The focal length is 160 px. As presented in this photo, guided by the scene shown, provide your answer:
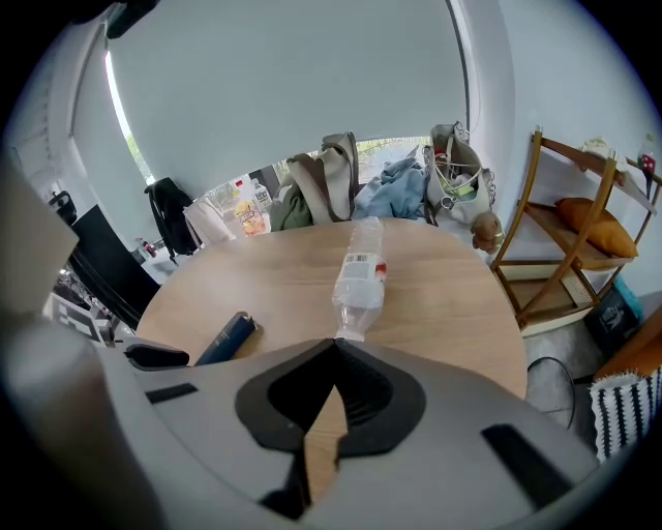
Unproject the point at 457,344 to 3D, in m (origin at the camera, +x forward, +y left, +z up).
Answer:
(0.147, -0.146, -0.095)

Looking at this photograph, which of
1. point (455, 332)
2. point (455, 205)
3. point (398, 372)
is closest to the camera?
point (398, 372)

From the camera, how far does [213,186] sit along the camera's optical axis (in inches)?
25.60

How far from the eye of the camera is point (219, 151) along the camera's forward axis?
516mm

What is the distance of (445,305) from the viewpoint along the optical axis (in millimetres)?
185

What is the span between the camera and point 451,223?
389 millimetres

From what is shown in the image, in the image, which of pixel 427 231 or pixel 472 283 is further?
pixel 427 231

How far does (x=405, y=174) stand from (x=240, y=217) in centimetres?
61.5

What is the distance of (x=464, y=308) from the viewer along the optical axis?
0.565ft

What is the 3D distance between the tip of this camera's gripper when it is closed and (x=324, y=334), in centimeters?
10.4

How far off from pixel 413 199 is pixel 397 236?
7.34 inches

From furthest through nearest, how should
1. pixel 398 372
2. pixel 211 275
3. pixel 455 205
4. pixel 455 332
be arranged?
pixel 211 275
pixel 455 205
pixel 455 332
pixel 398 372

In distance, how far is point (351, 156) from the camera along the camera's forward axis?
46.0 cm

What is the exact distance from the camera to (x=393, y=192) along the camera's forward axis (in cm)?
38.8

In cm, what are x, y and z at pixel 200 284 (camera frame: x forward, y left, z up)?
(36.6, 38.9, -5.6)

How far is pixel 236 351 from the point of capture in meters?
0.201

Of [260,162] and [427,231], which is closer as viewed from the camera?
[427,231]

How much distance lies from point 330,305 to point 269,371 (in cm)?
17.0

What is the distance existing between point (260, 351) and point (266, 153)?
0.688 m

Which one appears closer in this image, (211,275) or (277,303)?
(277,303)

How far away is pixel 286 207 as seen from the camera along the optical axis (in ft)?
1.486

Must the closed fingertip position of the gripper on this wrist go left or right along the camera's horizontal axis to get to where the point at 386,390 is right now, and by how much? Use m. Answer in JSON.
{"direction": "right", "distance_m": 0.030}

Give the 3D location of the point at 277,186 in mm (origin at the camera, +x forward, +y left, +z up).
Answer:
(642, 261, 352)

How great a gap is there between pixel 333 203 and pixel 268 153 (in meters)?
0.381

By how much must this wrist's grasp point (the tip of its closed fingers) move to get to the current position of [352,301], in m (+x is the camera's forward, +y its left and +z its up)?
(0.062, -0.025, 0.012)

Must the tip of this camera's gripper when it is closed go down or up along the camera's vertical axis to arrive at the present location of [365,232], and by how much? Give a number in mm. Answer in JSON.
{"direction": "up", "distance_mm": 104}

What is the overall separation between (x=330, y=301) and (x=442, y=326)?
0.525 ft
